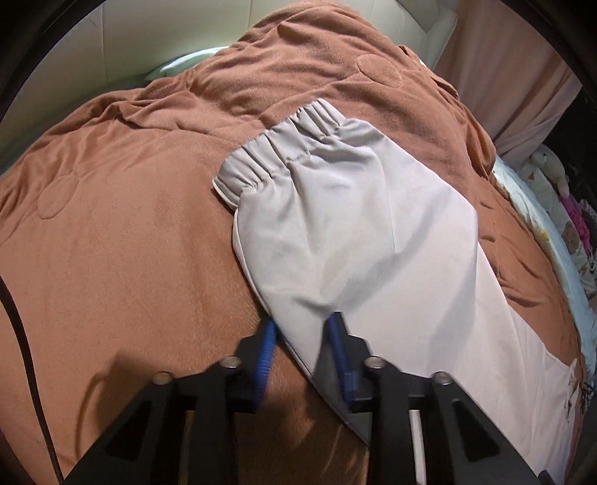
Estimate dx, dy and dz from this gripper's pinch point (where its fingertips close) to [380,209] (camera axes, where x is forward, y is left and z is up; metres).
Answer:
(0.001, -0.049, 0.064)

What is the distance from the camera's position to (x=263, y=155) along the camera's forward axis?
12.9 centimetres

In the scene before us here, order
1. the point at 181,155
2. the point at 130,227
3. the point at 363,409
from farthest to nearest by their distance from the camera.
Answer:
the point at 181,155 > the point at 130,227 > the point at 363,409

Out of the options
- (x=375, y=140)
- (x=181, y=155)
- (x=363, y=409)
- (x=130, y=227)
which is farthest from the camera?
(x=375, y=140)

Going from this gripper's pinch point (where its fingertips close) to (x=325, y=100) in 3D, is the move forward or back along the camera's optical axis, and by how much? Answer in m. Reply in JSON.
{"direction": "forward", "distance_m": 0.028}

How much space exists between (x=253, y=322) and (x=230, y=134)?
13.0 cm

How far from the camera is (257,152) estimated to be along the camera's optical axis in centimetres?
12.8

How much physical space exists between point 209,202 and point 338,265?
0.251 feet

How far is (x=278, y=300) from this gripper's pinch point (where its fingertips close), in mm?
34

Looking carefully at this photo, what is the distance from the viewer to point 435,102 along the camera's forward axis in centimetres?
18.7

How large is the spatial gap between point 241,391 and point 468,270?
0.557 feet

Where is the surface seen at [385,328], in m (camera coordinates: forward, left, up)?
(0.110, -0.044, -0.037)

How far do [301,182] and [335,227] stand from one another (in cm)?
3.2

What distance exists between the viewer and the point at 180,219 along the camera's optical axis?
4.11 inches

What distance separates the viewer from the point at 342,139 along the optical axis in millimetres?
143

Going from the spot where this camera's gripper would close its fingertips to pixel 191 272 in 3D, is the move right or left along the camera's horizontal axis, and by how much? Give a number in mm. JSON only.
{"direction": "left", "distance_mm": 48}

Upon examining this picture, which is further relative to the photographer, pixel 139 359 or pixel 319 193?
pixel 319 193

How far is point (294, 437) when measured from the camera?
7.9 centimetres

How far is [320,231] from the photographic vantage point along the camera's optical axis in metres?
0.120

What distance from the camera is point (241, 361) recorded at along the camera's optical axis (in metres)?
0.073

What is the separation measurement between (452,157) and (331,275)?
20.8 cm

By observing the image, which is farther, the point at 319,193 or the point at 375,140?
the point at 375,140

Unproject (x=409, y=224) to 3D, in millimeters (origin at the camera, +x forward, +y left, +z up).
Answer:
(136, -71, 21)

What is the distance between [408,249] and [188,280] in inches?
4.80

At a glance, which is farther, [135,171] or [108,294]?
[135,171]

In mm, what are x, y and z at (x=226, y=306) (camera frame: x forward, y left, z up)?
(94, 31, -21)

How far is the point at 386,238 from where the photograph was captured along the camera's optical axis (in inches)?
4.92
